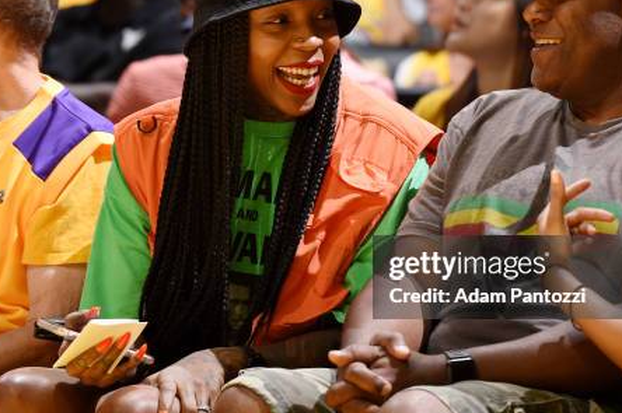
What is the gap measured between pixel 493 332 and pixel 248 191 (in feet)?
3.06

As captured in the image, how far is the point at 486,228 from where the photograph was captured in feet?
16.9

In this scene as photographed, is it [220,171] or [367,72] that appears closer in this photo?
[220,171]

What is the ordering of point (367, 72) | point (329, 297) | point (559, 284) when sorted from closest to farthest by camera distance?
point (559, 284) → point (329, 297) → point (367, 72)

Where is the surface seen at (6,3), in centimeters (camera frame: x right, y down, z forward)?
(-83, -55, 656)

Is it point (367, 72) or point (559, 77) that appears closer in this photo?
point (559, 77)

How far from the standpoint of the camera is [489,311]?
518 centimetres

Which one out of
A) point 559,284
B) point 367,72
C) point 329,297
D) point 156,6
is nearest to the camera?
point 559,284

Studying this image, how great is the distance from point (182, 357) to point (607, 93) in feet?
4.00

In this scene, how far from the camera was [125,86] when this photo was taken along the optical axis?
339 inches

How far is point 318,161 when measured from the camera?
5774 mm

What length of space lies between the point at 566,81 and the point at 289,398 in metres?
0.94

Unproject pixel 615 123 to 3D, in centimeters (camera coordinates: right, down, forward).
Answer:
(64, -17, 507)

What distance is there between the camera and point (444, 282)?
5.37m

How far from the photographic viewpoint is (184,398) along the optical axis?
512 centimetres

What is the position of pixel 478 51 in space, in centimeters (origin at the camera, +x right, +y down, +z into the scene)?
(60, -56, 867)

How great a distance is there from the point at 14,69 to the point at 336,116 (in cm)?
110

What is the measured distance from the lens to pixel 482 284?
5.21 metres

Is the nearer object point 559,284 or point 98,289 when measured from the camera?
point 559,284

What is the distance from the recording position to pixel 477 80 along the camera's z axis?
8629mm

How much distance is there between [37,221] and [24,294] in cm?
21

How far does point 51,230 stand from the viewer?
6099 mm

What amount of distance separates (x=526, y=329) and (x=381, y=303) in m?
0.41
